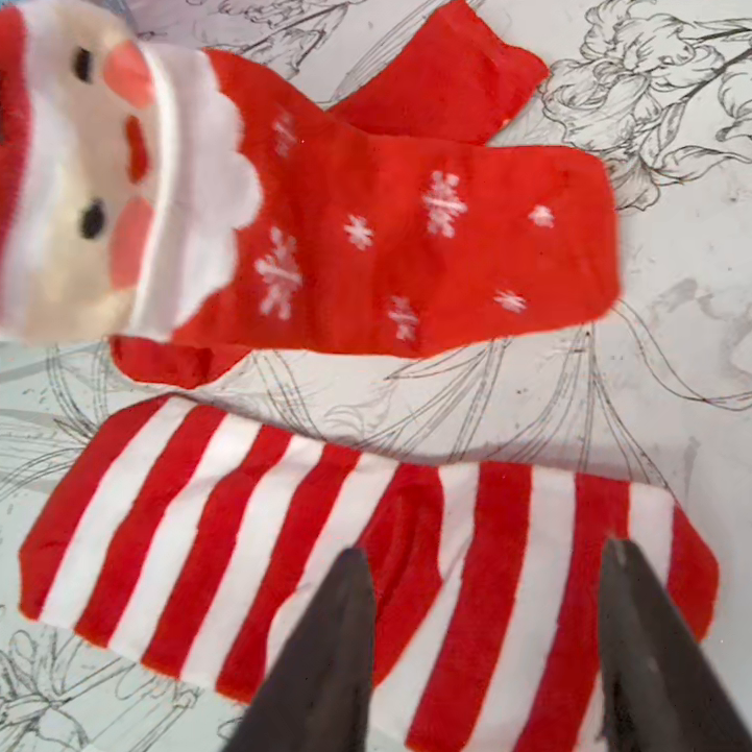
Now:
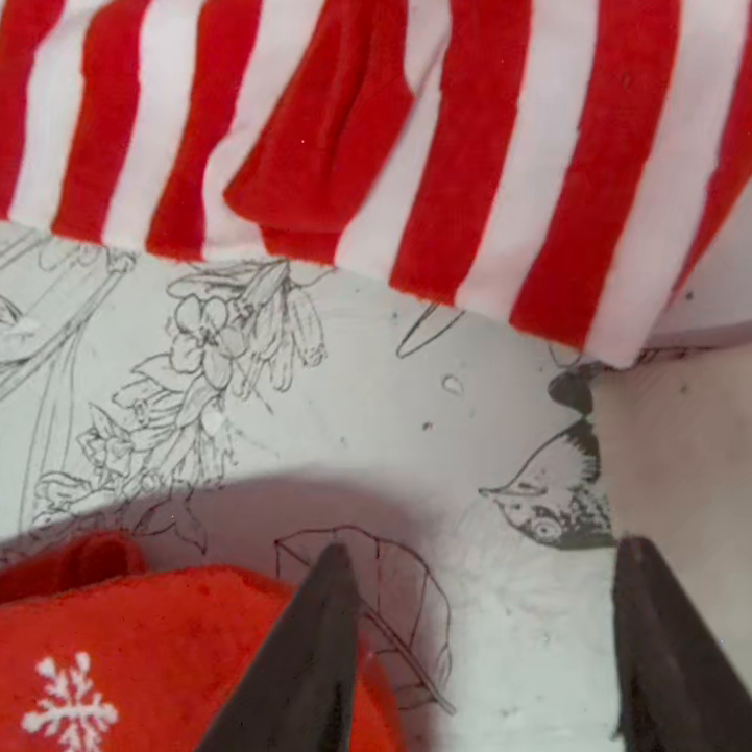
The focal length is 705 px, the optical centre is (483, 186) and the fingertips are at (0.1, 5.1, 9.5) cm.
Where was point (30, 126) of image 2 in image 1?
[146, 567]
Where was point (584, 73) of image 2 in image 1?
[562, 580]
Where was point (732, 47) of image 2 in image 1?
[661, 573]
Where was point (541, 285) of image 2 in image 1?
out of view
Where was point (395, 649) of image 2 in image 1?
out of view
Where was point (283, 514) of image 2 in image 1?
out of view
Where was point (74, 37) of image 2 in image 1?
[198, 498]
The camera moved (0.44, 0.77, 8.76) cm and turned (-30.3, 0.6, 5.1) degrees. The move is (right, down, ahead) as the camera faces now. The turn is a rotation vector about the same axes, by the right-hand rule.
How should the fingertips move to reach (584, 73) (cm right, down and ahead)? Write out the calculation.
In image 1: (562, 580)
Lens distortion: small, but non-square pixels can throw off triangulation
Depth by eye: about 14.3 cm
Right of the camera: about 2.1 cm
Down from the camera: about -2.1 cm
Offset = (right, down, depth) - fingertips = (2.1, -2.1, 14.3) - (0.1, 5.1, 9.5) = (2.0, -7.2, 4.8) cm
Would closing now pinch that exact spot? no
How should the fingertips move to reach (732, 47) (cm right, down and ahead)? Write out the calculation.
In image 1: (661, 573)
Lens distortion: small, but non-square pixels can throw off triangulation
Depth by eye: about 13.5 cm
Right of the camera: about 4.8 cm
Down from the camera: about -2.5 cm
Offset = (right, down, depth) - fingertips = (4.8, -2.5, 13.5) - (0.1, 5.1, 9.5) = (4.7, -7.6, 4.0) cm
Would closing now pinch that exact spot? no
